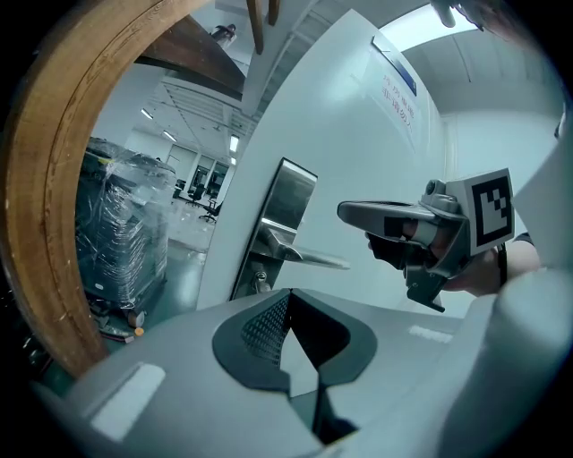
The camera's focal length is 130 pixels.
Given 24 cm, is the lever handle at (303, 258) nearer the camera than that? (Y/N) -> Y
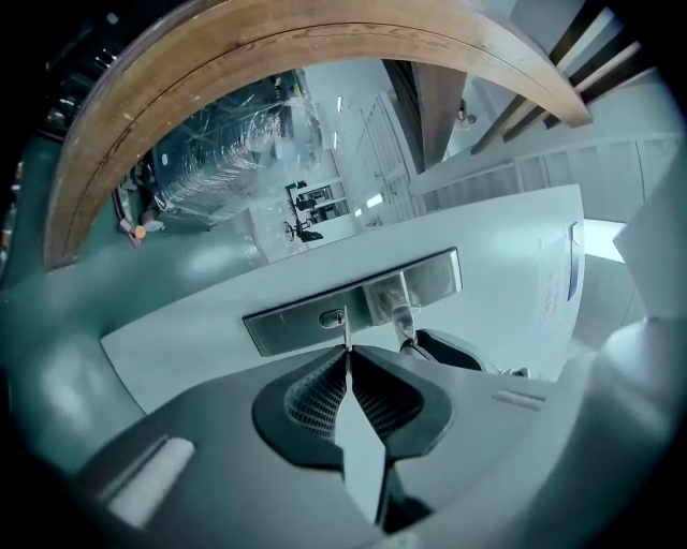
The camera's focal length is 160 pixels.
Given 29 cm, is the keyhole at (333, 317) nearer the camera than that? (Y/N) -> Y
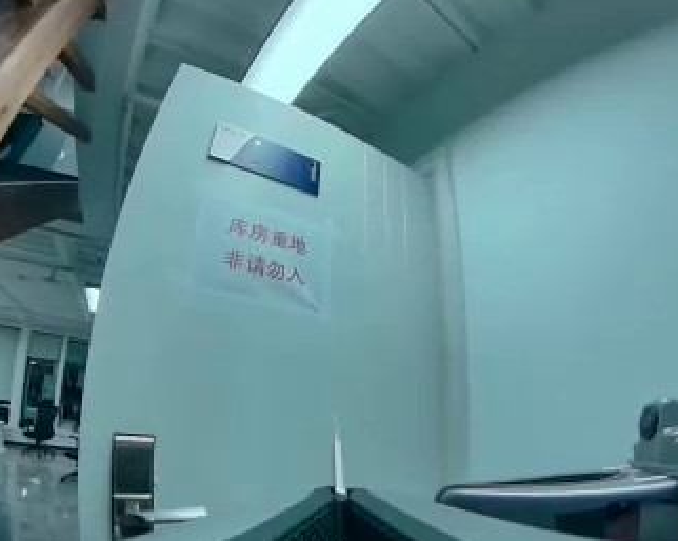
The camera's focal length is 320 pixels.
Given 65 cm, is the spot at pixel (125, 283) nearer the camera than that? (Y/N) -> Y
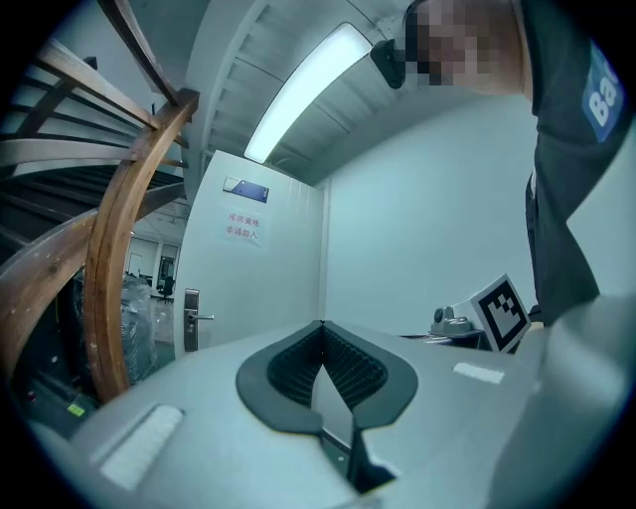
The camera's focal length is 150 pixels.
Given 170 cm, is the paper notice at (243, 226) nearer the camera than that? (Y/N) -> Y
